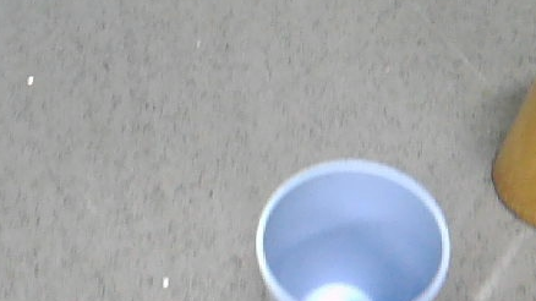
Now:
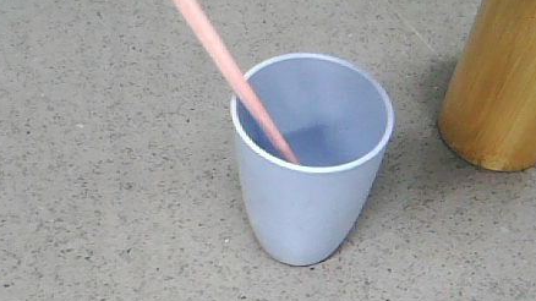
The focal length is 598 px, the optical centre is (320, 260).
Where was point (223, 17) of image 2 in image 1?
[245, 58]
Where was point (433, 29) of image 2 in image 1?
[483, 53]
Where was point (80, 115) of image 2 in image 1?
[96, 197]
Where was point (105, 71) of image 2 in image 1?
[120, 138]
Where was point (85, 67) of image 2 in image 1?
[98, 136]
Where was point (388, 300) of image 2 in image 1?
out of view
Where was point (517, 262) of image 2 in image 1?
out of view
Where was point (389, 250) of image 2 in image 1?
out of view
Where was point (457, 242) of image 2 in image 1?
out of view
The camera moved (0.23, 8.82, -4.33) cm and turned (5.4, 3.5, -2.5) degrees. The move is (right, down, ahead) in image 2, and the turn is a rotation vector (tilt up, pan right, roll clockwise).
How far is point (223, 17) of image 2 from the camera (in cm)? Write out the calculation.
Match in image 1: (245, 58)
Lens distortion: small
Without the rotation = (245, 58) rotated by (-5.4, -3.5, 2.5) degrees = (218, 114)
Disparity in y = 114 − 17 = 97 px
Pixels from centre = 114 − 260 = -146 px
Depth = (focal length × move down − pixels from centre × move ahead) / disparity = (598 × 8.82 − (-146) × (-4.33)) / 97 = (5274.36 − 632.18) / 97 = 4642.18 / 97 = 47.9 cm
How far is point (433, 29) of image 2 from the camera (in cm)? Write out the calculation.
Match in image 1: (483, 53)
Lens distortion: small
Without the rotation = (483, 53) rotated by (-5.4, -3.5, 2.5) degrees = (448, 123)
Disparity in y = 123 − 29 = 94 px
Pixels from centre = 123 − 260 = -137 px
Depth = (focal length × move down − pixels from centre × move ahead) / disparity = (598 × 8.82 − (-137) × (-4.33)) / 94 = (5274.36 − 593.21) / 94 = 4681.15 / 94 = 49.8 cm
